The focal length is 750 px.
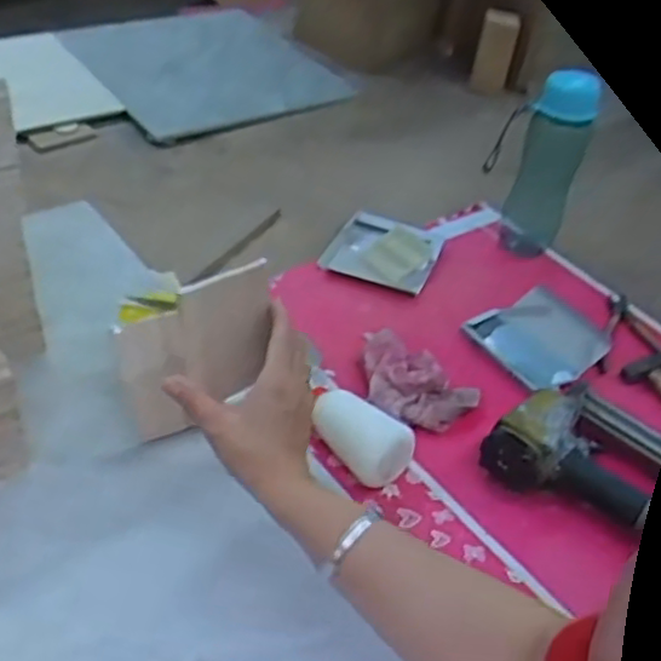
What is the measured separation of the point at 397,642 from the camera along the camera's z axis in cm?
50.6

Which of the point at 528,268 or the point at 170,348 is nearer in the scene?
the point at 170,348

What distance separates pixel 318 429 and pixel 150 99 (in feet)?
2.713

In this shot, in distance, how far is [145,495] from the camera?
658 millimetres

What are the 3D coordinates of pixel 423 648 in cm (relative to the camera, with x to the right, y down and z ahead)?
(6.1, 21.1, 49.8)

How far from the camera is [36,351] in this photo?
2.478 ft

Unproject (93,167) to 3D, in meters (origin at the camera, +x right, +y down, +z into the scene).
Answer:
(-0.348, -0.239, 1.105)

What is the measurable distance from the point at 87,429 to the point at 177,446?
0.087 metres

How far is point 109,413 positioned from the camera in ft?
2.344

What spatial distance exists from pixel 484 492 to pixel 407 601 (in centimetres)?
23.6

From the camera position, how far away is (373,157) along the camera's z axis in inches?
49.67

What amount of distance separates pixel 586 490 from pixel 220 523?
1.130ft

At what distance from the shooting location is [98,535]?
625mm

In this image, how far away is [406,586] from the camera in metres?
0.509

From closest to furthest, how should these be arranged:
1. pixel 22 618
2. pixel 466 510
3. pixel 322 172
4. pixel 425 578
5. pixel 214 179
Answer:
1. pixel 425 578
2. pixel 22 618
3. pixel 466 510
4. pixel 214 179
5. pixel 322 172

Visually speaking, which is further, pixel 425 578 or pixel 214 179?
pixel 214 179

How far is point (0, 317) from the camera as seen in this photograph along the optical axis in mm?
710

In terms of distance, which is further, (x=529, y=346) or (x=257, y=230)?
(x=257, y=230)

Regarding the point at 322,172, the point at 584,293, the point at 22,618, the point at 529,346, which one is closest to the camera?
the point at 22,618

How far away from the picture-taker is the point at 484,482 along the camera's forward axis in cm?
72.6

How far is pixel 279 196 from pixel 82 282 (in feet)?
1.211

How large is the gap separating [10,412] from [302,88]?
880mm

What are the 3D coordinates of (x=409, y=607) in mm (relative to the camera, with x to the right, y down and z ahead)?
(53, 186, 505)
